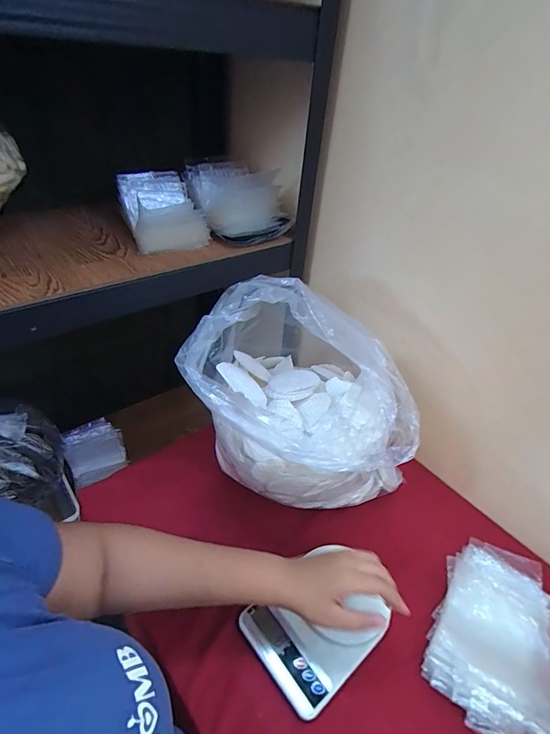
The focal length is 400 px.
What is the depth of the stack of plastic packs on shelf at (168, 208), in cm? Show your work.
Edge pixels: (123, 216), (204, 216)
Real span ≈ 12.8 cm
Span in the image = 204 − 123 = 81 px
Depth = focal length × real span ÷ span in the image = 400 × 12.8 ÷ 81 = 63.2 cm
